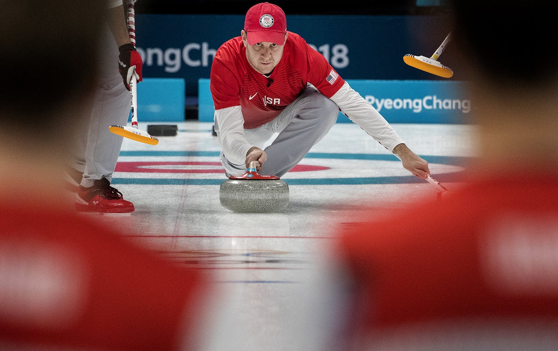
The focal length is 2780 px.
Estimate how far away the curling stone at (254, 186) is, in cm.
1148.3
